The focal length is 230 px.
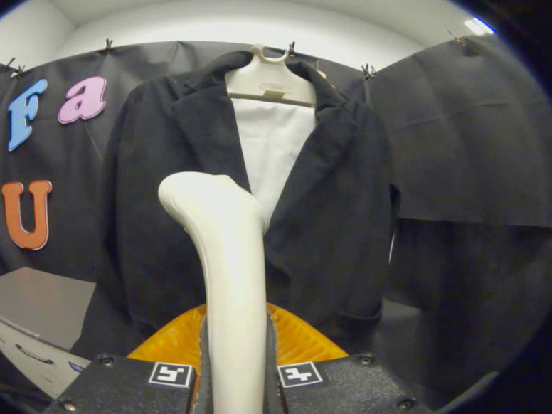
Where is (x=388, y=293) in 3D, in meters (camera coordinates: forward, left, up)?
(0.839, -0.502, -0.416)

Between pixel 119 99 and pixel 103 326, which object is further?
pixel 119 99

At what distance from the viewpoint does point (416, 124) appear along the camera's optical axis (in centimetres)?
65.7

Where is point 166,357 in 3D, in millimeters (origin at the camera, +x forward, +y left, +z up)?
(67, 43, -73)

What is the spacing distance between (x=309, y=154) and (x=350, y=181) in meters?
0.072

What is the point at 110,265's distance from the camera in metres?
0.250

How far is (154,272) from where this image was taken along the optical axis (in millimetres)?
209

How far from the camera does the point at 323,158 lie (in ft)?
0.842

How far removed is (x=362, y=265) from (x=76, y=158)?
0.868 m

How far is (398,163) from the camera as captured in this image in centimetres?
76.5

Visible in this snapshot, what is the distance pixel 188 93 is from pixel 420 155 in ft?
2.459

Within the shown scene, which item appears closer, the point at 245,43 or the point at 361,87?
the point at 245,43

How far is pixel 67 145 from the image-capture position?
517mm

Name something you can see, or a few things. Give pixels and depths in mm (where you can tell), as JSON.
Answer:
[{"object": "steamer handle", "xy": [227, 274]}, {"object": "dark jacket", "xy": [334, 217], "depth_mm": 275}]

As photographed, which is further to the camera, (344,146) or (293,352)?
(344,146)

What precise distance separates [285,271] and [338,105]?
10.08 inches

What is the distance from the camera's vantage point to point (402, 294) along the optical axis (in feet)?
2.516

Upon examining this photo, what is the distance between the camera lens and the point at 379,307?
28.6 centimetres
